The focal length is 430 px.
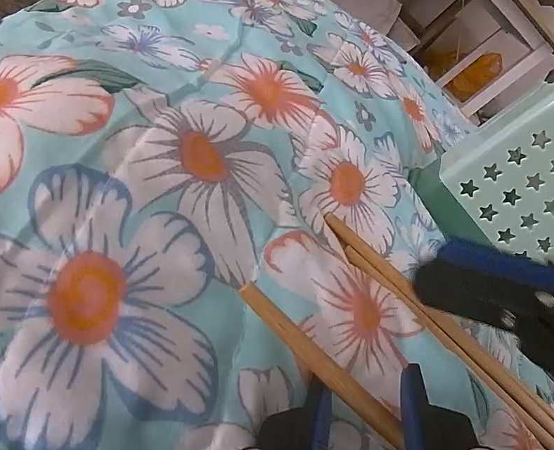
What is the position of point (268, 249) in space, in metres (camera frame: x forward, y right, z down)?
(0.131, -0.002, 0.007)

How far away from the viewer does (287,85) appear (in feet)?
0.65

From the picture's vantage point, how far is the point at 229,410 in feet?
0.30

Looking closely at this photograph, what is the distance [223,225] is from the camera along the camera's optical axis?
12.4cm

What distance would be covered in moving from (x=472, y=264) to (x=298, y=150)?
3.07 inches

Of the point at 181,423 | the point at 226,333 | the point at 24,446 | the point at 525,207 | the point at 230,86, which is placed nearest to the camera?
the point at 24,446

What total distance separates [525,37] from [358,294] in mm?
974

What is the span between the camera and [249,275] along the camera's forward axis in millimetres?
122

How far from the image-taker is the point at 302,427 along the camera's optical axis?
8.8cm

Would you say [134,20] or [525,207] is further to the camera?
[525,207]

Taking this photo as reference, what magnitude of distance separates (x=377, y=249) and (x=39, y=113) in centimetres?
13.4

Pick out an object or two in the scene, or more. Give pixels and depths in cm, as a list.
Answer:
- single chopstick (308, 350): 11.7 cm
- floral quilt (82, 107): 10.8 cm

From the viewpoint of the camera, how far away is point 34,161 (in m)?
0.09

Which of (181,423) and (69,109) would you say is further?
(69,109)

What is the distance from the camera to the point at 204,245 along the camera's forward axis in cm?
11.6

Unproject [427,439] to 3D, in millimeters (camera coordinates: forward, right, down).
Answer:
(80, 31, 46)

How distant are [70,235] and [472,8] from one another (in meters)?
2.21

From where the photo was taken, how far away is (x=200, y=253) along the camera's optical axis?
0.373 feet
